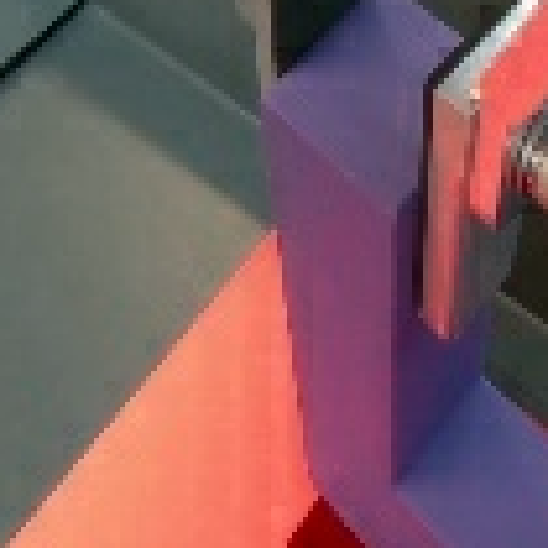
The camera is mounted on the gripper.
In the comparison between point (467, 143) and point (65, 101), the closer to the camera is point (467, 143).
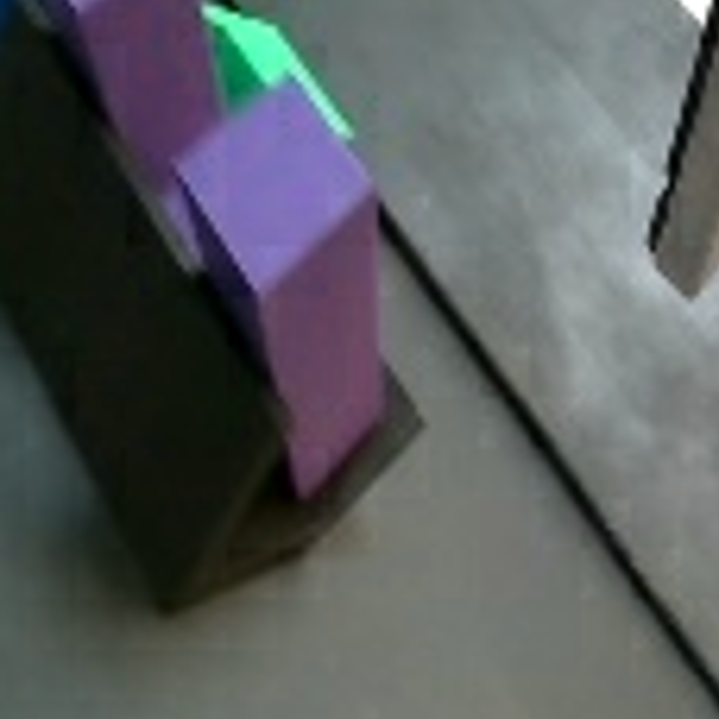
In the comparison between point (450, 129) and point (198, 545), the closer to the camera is point (198, 545).
